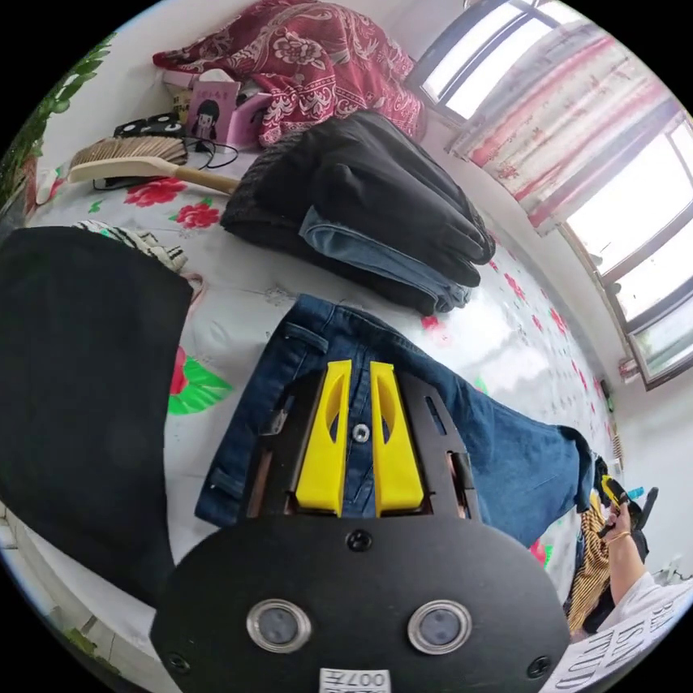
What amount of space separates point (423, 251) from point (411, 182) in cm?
9.3

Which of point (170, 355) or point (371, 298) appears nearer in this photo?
point (170, 355)

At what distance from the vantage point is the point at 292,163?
22.2cm

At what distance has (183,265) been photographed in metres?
0.246

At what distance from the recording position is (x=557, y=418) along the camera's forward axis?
47.0cm

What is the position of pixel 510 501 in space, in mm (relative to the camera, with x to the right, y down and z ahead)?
(264, 249, 256)

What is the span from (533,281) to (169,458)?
1.549 meters

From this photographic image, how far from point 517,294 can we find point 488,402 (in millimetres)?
660

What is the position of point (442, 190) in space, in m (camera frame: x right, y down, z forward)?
(0.135, -0.231, 0.272)

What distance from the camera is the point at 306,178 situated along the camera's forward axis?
223 millimetres

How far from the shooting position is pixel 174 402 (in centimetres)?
18.1

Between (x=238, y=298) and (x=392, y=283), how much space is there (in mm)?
214

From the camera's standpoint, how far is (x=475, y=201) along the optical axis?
3.435ft

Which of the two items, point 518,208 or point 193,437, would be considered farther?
point 518,208

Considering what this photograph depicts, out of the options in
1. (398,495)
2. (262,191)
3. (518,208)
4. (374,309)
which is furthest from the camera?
(518,208)

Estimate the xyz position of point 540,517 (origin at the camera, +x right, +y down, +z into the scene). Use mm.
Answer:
(382, 334, 262)

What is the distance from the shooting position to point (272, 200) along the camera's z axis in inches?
9.57

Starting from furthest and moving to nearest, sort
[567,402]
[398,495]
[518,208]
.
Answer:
[518,208], [567,402], [398,495]

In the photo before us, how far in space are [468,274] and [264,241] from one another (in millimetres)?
301

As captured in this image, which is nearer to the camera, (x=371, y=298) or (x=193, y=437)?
(x=193, y=437)

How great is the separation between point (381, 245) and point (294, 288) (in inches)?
4.97

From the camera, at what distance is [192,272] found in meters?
0.245

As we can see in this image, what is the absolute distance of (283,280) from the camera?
30.0 cm
